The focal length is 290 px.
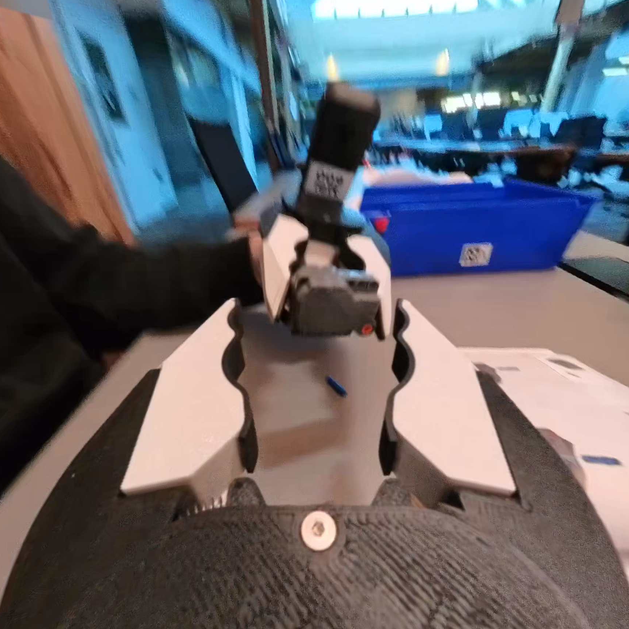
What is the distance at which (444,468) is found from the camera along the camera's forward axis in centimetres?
6.1

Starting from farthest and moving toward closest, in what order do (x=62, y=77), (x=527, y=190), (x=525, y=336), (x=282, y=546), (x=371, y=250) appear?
(x=62, y=77) → (x=527, y=190) → (x=525, y=336) → (x=371, y=250) → (x=282, y=546)

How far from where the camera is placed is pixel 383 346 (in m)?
0.301

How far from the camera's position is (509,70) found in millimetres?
4990

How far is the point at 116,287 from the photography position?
1.079 feet

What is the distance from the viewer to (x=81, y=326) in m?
0.336

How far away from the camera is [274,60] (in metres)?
4.863

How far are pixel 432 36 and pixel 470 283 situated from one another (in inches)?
262.01

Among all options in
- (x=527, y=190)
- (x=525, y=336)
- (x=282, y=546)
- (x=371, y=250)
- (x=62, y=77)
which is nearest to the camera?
(x=282, y=546)

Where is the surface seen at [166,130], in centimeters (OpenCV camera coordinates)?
(-238.6, -293.8, 492.7)

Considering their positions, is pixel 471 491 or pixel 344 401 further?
pixel 344 401

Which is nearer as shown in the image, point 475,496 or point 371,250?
point 475,496

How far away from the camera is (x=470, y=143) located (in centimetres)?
366.7

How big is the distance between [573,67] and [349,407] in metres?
7.297

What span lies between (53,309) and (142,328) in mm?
81

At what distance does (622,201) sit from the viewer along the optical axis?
12.487ft

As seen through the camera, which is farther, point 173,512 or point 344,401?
point 344,401

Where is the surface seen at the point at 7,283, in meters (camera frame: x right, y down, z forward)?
(-0.262, -0.025, 0.257)

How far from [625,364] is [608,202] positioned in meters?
5.350

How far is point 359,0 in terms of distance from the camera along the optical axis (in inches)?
189.70

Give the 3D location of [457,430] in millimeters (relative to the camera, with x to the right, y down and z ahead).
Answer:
(34, 28, 69)

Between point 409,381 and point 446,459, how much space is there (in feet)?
0.080
